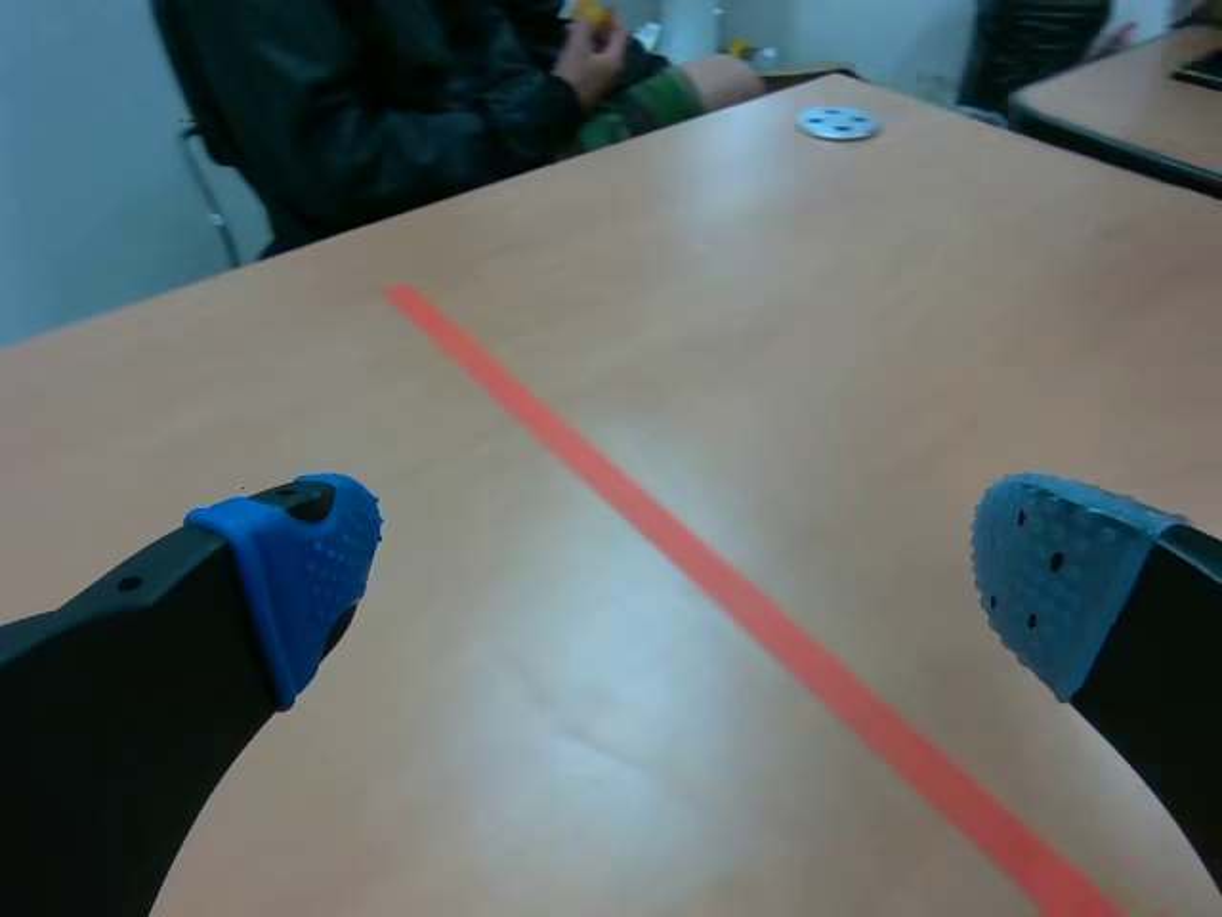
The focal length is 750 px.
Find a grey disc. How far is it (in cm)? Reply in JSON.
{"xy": [833, 123], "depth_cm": 69.6}
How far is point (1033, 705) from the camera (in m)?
0.29
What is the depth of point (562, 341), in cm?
44.9
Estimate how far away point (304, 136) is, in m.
0.72
